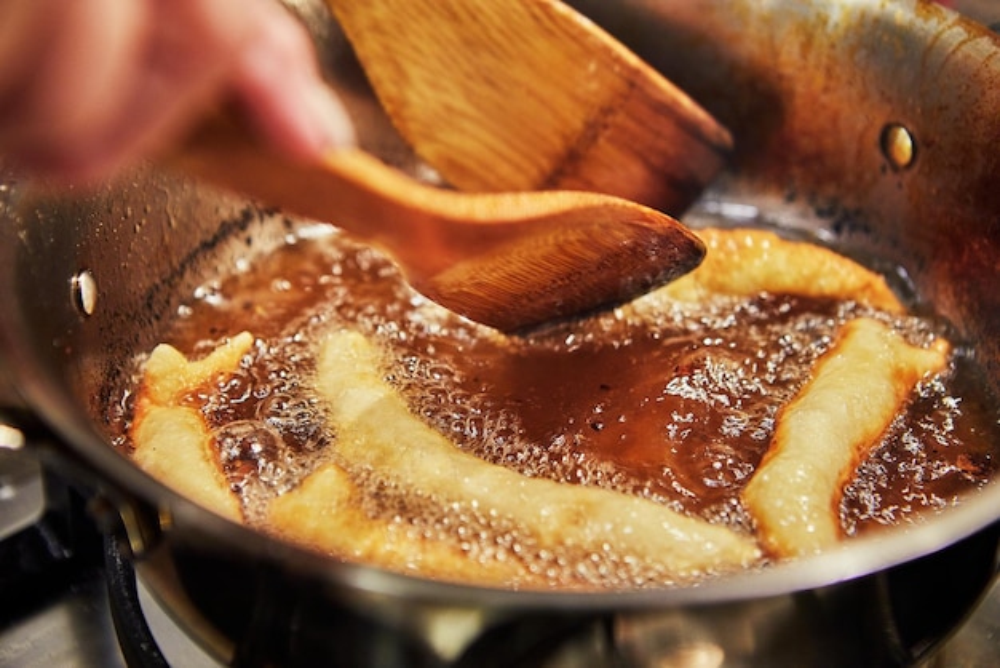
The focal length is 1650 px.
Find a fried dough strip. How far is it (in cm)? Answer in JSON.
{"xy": [500, 486], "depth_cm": 39.9}
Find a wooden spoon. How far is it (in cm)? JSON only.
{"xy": [465, 230], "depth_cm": 45.0}
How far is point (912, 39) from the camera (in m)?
0.492
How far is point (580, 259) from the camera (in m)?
0.453
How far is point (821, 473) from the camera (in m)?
0.406
